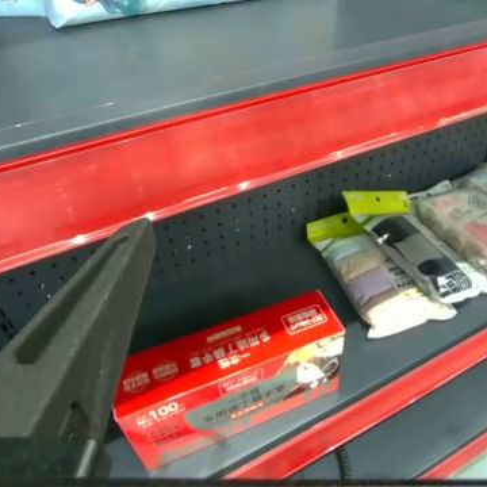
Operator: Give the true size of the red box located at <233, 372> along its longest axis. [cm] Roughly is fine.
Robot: 24 cm
